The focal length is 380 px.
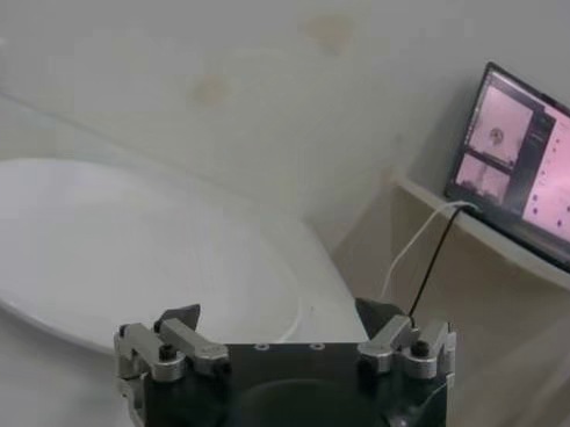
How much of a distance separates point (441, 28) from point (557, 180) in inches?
14.56

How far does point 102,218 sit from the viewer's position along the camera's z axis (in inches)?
15.23

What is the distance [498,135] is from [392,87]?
0.21m

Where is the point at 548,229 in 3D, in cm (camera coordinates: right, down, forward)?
(50.7, 3.1, 76.1)

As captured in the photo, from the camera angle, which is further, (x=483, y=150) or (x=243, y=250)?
(x=483, y=150)

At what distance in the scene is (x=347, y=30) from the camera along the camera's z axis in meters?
0.67

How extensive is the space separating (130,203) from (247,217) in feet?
0.72

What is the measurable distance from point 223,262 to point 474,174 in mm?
510

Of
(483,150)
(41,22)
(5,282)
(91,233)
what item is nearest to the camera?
(5,282)

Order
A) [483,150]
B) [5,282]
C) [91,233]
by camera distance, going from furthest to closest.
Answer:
[483,150], [91,233], [5,282]

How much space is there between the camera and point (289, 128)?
704mm

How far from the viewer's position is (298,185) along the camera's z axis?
2.447 ft

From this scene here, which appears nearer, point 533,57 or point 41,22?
point 41,22

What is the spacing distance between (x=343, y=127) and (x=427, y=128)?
0.17m

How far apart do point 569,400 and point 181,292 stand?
0.90m

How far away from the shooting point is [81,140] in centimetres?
57.8

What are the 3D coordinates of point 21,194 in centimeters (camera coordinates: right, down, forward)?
(-24.4, -1.8, 33.7)

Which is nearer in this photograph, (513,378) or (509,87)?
(509,87)

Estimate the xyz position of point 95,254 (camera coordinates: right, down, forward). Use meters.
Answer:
(-0.168, 0.036, 0.328)

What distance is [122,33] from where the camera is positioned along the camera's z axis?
0.60 meters

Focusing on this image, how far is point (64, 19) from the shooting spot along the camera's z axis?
576 millimetres

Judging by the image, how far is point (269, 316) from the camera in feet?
1.13

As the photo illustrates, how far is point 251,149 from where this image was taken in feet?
2.31
